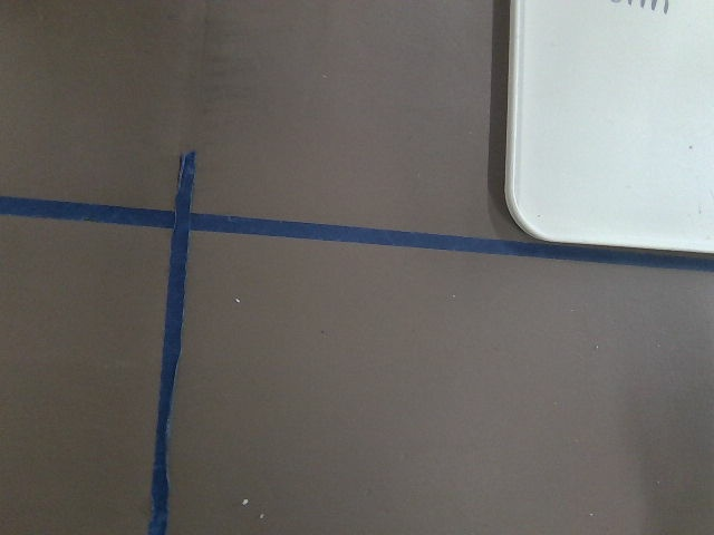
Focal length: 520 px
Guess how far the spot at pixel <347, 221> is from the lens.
0.318 m.
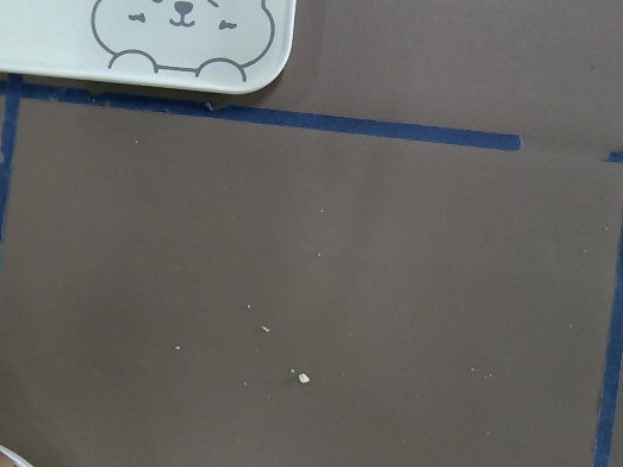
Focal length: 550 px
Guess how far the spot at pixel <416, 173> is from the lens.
0.347 m.
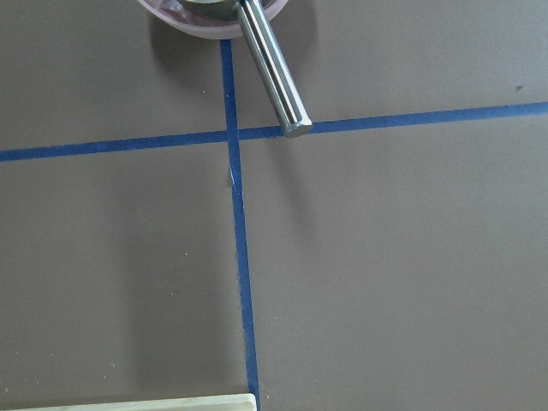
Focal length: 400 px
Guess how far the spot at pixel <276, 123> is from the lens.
0.360 m.
